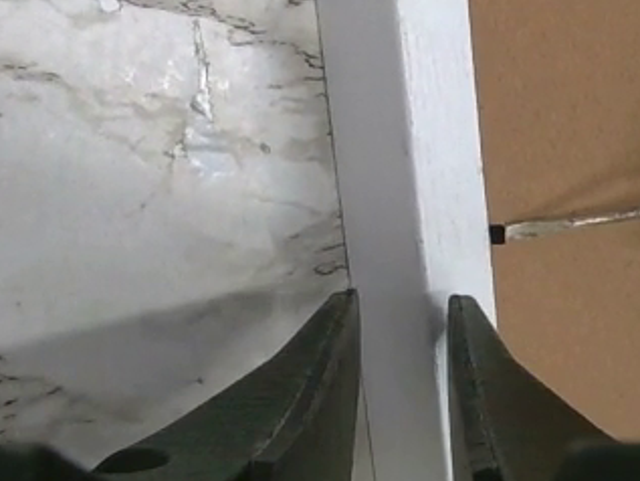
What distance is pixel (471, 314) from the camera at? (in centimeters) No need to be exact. The depth of pixel (471, 314) is 13 centimetres.
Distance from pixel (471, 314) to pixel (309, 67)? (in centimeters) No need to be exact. Pixel (309, 67) and pixel (471, 314) sit about 6 centimetres from each other.
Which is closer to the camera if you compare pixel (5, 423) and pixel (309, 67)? Of pixel (5, 423) and pixel (309, 67), nearest the camera position is pixel (5, 423).
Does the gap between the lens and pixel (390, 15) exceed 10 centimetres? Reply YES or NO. YES
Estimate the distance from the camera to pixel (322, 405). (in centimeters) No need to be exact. The camera depth at pixel (322, 405) is 10 centimetres.
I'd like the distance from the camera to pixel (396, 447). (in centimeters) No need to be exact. Pixel (396, 447) is at a depth of 17 centimetres.
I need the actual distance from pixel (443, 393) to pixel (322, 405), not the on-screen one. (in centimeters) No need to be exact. The distance separating pixel (443, 393) and pixel (322, 405) is roughly 6 centimetres.
